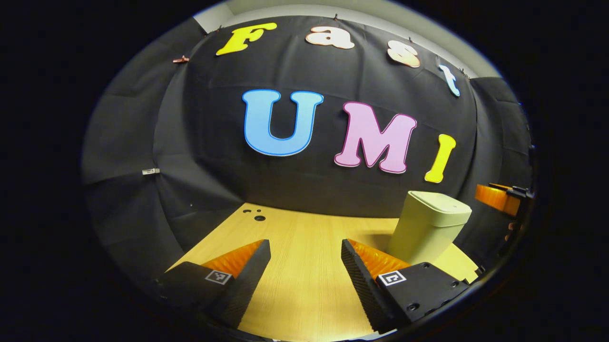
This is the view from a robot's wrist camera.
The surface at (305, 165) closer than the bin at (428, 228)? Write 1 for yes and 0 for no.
0

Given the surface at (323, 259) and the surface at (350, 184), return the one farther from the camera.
The surface at (350, 184) is the more distant one.

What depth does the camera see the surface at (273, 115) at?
Maybe 0.581m.

